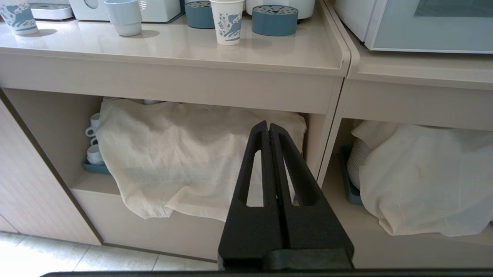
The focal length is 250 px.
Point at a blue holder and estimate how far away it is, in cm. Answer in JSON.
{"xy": [274, 17], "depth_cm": 61.5}
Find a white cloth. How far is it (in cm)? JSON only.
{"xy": [173, 143], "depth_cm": 80.3}
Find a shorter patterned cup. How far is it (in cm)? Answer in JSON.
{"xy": [16, 12], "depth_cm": 59.6}
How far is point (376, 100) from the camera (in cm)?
50.7
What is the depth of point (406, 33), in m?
0.50
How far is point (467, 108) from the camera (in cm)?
48.9
